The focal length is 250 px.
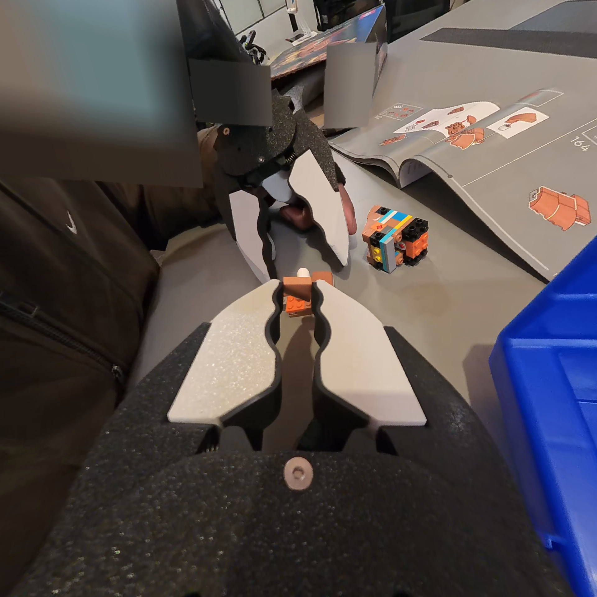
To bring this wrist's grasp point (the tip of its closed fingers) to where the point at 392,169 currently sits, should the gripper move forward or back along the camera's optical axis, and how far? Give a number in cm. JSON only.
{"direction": "forward", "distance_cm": 11.0}

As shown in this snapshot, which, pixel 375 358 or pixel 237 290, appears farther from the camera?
pixel 237 290

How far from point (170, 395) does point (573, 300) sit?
12.3cm

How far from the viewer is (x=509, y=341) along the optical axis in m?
0.099

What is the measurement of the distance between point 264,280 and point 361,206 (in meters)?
0.138

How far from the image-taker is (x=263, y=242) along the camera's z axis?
0.686 ft

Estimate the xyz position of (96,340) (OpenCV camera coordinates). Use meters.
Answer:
(-0.178, 0.037, 0.221)

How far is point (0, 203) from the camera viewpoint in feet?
0.598

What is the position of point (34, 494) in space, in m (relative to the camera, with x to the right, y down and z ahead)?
(-0.167, 0.124, 0.158)

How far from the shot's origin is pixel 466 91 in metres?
0.329

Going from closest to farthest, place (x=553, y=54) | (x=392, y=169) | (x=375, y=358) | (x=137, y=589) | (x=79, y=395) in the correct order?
(x=137, y=589), (x=375, y=358), (x=79, y=395), (x=392, y=169), (x=553, y=54)

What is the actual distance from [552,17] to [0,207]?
70.1 cm

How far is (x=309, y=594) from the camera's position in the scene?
0.037m

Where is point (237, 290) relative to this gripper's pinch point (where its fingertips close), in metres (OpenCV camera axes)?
(-0.063, 0.000, 0.116)

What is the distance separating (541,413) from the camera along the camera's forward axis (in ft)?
0.276

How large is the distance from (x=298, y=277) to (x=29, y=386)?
19.7 centimetres

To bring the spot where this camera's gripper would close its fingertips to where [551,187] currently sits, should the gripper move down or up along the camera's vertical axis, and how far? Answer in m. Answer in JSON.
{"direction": "up", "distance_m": 0.069}

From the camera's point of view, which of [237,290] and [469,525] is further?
[237,290]

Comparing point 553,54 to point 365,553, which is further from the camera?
point 553,54

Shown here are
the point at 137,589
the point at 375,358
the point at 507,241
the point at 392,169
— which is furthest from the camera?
the point at 392,169

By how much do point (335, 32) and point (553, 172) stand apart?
1.828 ft

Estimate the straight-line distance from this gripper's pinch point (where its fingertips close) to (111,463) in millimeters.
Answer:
108

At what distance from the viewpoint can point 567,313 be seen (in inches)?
3.22

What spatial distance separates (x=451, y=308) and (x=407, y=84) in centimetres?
43.4

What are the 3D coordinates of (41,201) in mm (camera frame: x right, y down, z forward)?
(-218, -82, 213)

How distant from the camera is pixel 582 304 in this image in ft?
0.255

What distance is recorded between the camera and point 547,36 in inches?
13.24
